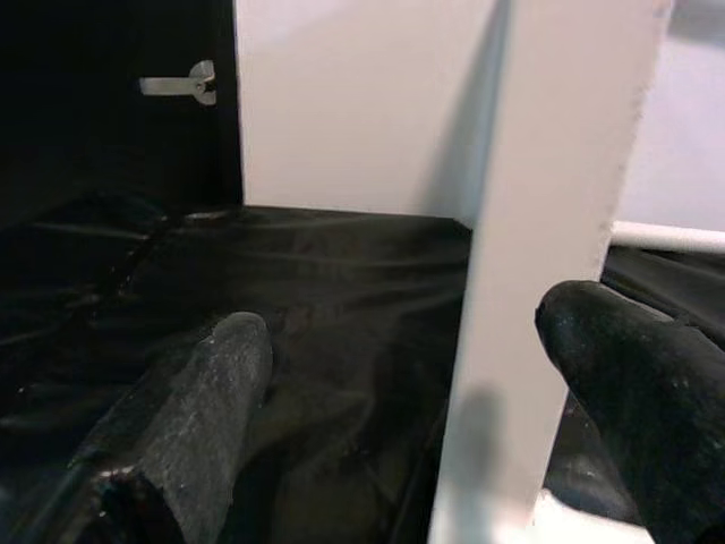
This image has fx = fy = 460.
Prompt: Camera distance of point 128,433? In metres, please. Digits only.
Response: 0.061

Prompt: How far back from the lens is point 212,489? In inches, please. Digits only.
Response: 2.8

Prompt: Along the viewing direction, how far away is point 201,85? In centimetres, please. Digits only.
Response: 70.1

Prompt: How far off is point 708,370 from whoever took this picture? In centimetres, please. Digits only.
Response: 6.3

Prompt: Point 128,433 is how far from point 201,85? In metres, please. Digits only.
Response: 0.742

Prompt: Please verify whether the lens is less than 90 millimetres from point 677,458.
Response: Yes

